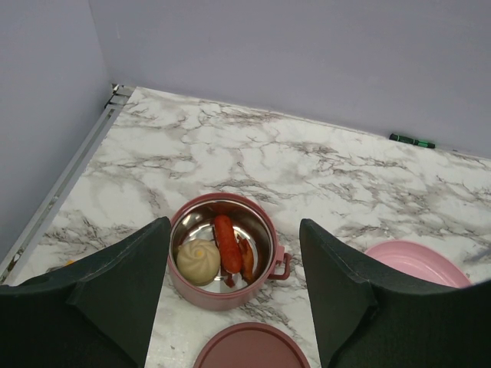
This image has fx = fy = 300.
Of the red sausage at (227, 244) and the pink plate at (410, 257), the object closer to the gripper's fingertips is the red sausage.
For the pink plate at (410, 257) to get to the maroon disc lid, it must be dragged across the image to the left.
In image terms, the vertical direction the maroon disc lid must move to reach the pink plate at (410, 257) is up.
